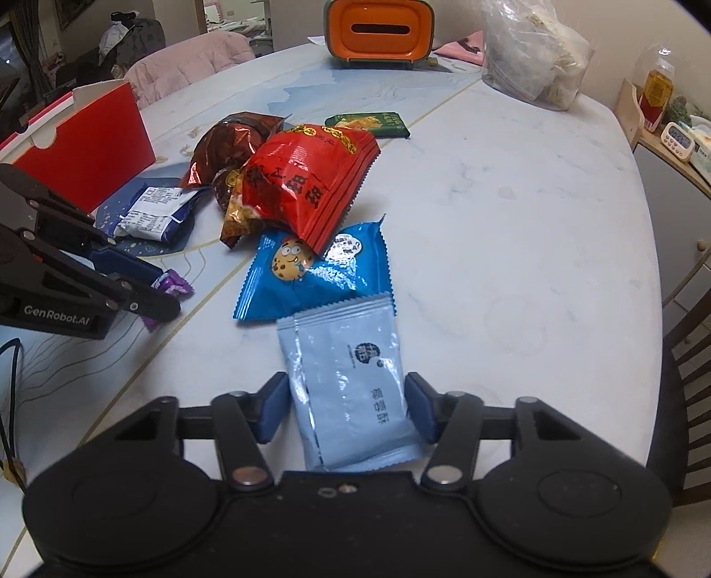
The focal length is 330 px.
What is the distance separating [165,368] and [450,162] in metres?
0.29

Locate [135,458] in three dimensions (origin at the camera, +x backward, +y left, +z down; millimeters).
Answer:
(-53, 45, 33)

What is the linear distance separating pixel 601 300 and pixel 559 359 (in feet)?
0.24

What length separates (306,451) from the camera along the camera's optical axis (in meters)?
0.12

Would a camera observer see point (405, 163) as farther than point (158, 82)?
No

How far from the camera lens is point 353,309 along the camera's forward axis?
0.487 feet

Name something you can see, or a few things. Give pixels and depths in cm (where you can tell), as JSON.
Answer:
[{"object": "pale blue packet", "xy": [350, 391], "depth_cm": 13.0}, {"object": "clear bag", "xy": [533, 58]}, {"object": "red box", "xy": [84, 147], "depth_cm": 22.0}, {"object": "orange tissue holder", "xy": [378, 29], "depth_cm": 41.7}]

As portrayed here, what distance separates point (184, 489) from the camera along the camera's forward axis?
0.157 ft

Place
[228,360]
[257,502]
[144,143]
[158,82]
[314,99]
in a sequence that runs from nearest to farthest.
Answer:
1. [257,502]
2. [228,360]
3. [144,143]
4. [314,99]
5. [158,82]

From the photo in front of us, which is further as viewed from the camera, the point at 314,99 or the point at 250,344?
the point at 314,99

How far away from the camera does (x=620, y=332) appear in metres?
0.18

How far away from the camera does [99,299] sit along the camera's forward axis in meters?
0.11

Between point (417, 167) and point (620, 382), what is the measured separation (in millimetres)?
243

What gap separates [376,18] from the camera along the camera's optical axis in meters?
0.40

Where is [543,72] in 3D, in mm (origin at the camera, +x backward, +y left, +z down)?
(-372, -317, -376)

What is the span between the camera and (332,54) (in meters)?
0.45

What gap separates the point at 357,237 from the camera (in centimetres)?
18.1

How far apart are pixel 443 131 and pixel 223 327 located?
0.31m
